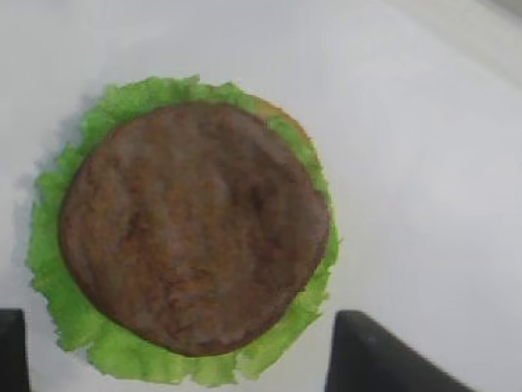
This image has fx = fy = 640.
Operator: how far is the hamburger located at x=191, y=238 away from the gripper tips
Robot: 111 mm
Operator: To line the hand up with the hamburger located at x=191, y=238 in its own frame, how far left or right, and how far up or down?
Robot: 4 mm to the right / 21 mm down
